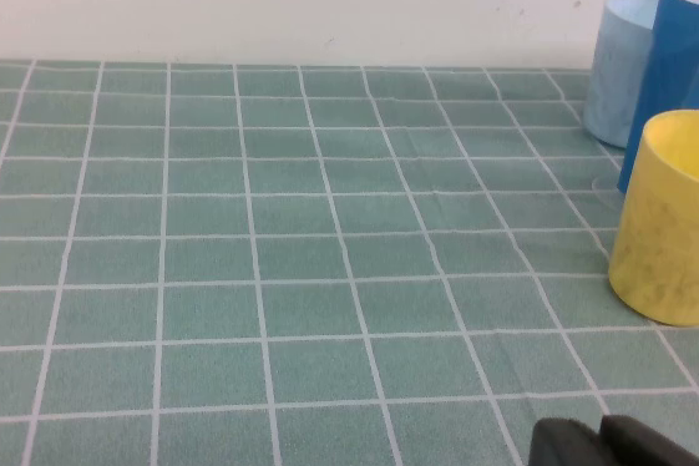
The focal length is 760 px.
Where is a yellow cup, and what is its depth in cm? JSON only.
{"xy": [659, 236], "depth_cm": 37.3}
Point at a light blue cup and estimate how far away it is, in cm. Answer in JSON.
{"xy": [618, 71], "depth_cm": 51.4}
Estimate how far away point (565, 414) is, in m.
0.34
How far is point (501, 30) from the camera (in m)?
0.63
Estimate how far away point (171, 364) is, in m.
0.35
